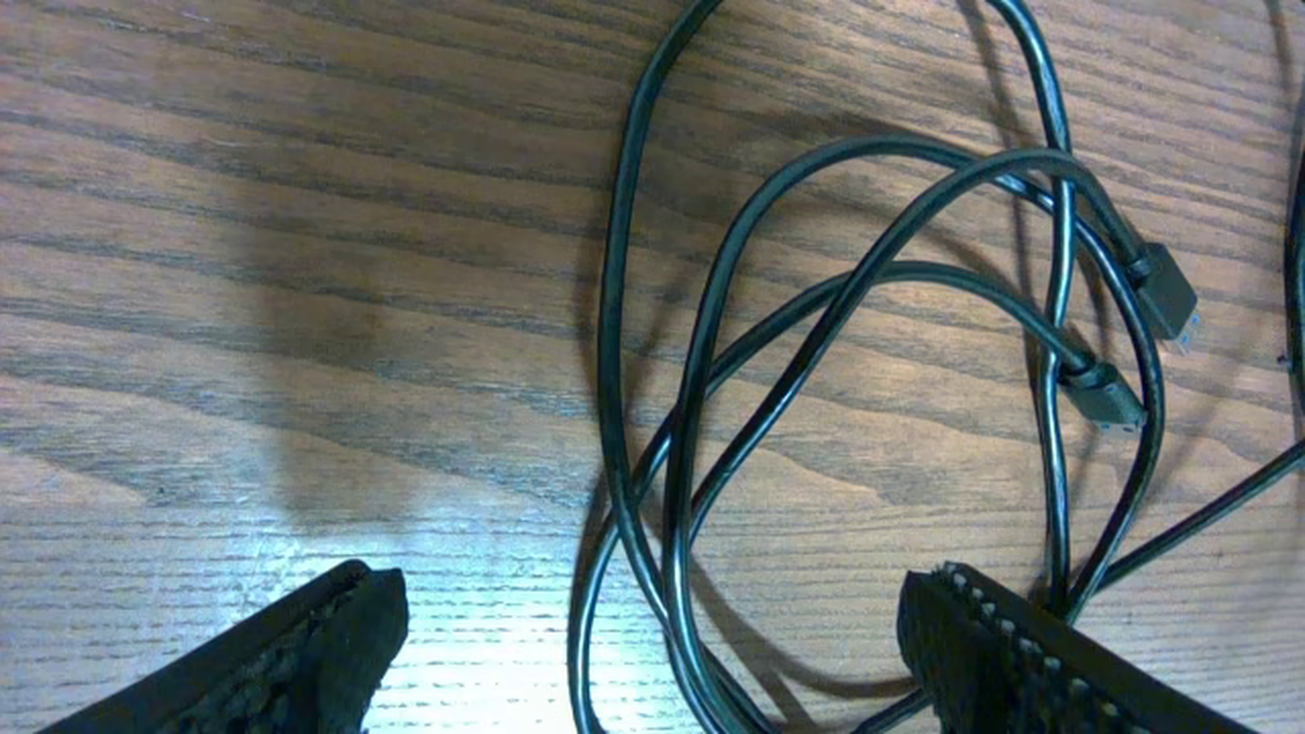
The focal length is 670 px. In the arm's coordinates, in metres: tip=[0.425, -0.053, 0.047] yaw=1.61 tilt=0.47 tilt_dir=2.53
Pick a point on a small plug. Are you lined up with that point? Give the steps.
Small plug: pixel (1098, 390)
Going straight down, the gripper lands at: (580, 498)
Error right in the picture ~ 0.138 m
Error up in the picture ~ 0.022 m
Picture right, in the arm's axes = (cos(yaw), sin(yaw)) = (cos(1.61), sin(1.61)) = (-0.039, 0.999)
Picture up, in the arm's axes = (-sin(yaw), cos(yaw)) = (-0.999, -0.039)
Move = error right * picture right + error up * picture up = 0.138 * (-0.039, 0.999) + 0.022 * (-0.999, -0.039) = (-0.027, 0.137) m
Goal = tip + move = (0.425, -0.053) + (-0.027, 0.137) = (0.398, 0.084) m
Length of the move = sqrt((-0.027)**2 + 0.137**2) = 0.140 m
Lined up (within 0.02 m)? 0.140 >= 0.02, so no
